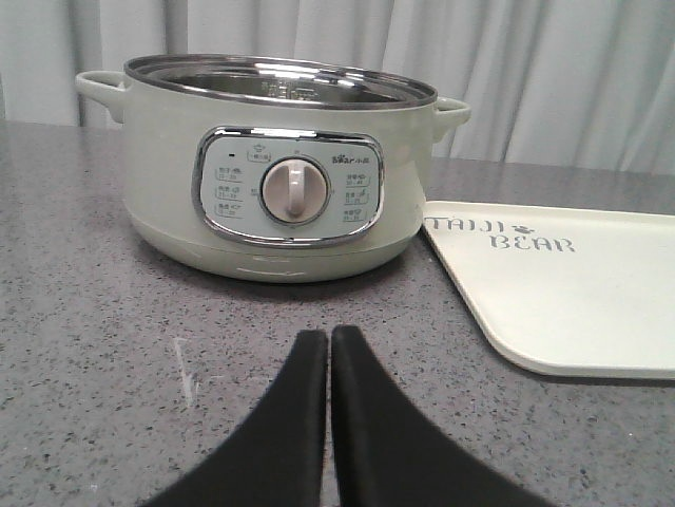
- If an object at the centre and the tray at <567, 289> were listed from left to right, would the tray at <567, 289> be listed after or before the centre object?
1. before
2. after
- 2.
- Dragging the tray at <567, 289> to the right in the image: away from the centre or toward the centre?
1. away from the centre
2. toward the centre
- 1.
